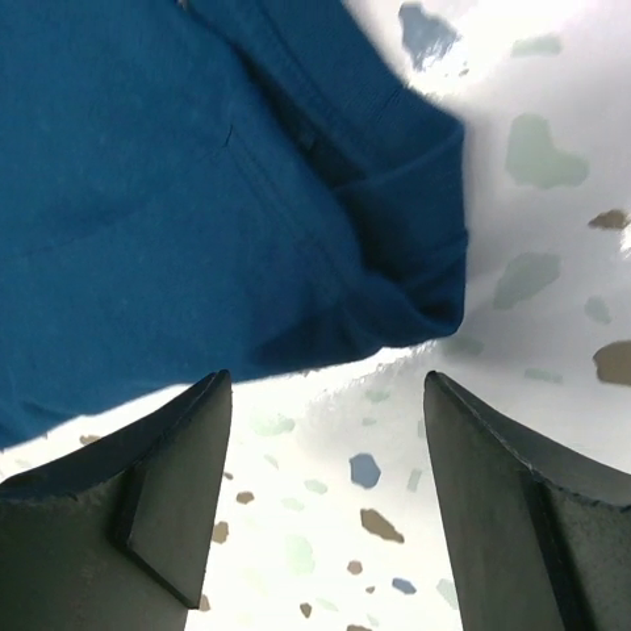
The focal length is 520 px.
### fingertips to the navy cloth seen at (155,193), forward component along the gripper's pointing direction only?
5.9 centimeters.

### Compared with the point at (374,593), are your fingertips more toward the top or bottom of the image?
Top.

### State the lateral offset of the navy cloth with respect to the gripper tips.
Left by 5.6 centimeters.

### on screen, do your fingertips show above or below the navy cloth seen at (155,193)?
Below.

